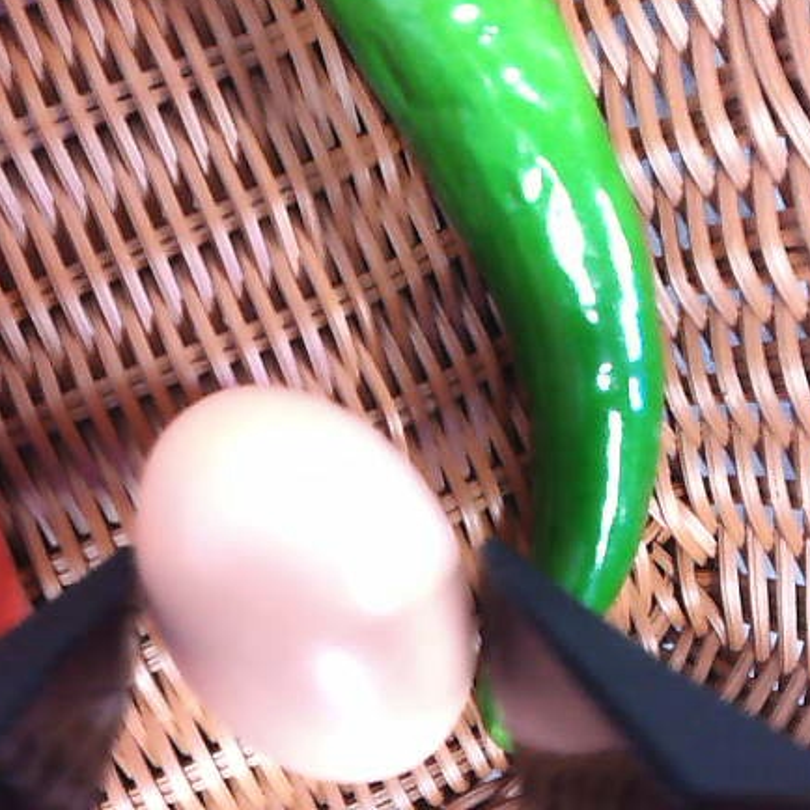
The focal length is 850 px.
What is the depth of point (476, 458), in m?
0.154
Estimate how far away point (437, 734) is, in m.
0.105
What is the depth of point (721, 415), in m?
0.146
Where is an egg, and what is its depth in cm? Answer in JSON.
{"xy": [307, 590], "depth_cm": 9.6}
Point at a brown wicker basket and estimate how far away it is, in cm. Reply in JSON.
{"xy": [178, 195], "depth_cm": 14.4}
